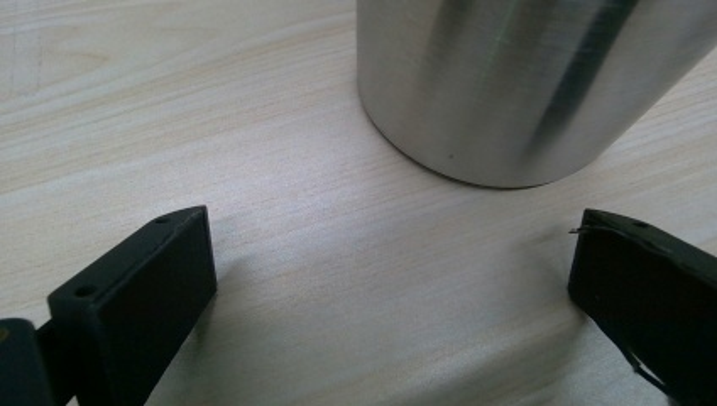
what is distance of the canister at <516, 83> to the camera
3.2 inches

Need depth of the spot at <207, 175> from the camera.
4.9 inches

Compare the depth of the spot at <470, 376> and the spot at <540, 197>; which is closer to the camera?
The spot at <470, 376>

how far away is the spot at <369, 310> from the camera in this shot
4.1 inches

Between the spot at <492, 71> and the spot at <298, 285>, what's closest to the camera?
The spot at <492, 71>

What is the distance between the spot at <470, 376> and the canister at <516, 83>, measured point to point?
2.9 inches

I want to know how far the spot at <533, 344> is from the spot at <492, 71>.
2.9 inches

